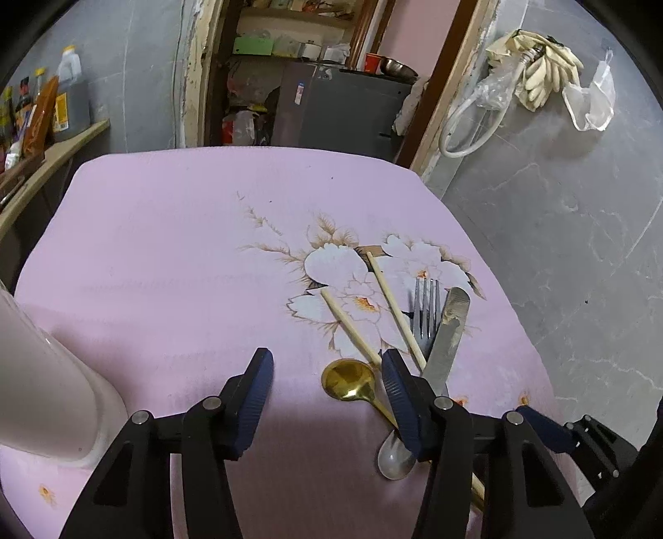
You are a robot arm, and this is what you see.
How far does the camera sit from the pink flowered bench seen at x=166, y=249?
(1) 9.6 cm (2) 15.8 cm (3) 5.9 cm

(2) 15.8 cm

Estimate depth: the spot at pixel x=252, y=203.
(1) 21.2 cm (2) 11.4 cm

(1) 21.2 cm

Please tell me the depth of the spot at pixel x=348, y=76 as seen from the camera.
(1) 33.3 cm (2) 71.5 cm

(2) 71.5 cm

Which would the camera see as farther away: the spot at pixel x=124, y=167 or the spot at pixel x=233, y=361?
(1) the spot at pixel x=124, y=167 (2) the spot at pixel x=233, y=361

(1) the spot at pixel x=124, y=167

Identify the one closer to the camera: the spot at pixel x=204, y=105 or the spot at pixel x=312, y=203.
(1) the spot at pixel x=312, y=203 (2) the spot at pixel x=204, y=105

(1) the spot at pixel x=312, y=203

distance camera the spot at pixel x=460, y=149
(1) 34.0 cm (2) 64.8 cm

(2) 64.8 cm

